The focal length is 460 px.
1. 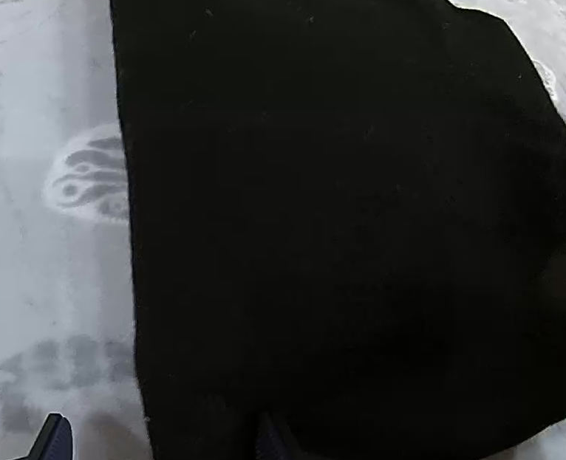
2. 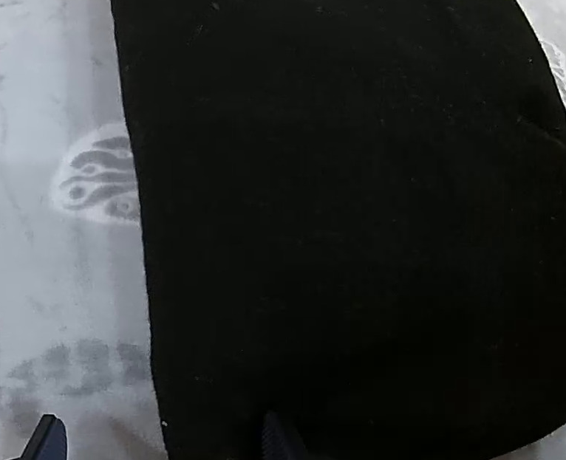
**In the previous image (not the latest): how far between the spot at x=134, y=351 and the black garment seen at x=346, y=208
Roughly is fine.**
8 cm

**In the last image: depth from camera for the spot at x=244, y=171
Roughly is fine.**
14 cm

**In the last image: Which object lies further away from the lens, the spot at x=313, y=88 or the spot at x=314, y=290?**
The spot at x=313, y=88

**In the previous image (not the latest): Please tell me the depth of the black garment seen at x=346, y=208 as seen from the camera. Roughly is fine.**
15 cm

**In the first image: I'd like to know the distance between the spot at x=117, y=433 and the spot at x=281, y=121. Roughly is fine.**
12 cm

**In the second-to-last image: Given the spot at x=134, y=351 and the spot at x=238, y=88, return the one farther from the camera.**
The spot at x=238, y=88

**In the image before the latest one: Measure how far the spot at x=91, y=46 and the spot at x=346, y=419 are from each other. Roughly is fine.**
18 cm

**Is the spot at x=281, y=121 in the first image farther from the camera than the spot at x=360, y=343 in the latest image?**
Yep

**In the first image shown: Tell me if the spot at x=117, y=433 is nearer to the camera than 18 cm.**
Yep

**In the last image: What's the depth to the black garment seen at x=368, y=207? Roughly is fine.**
15 cm

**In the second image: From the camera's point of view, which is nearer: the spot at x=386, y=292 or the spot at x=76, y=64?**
The spot at x=386, y=292

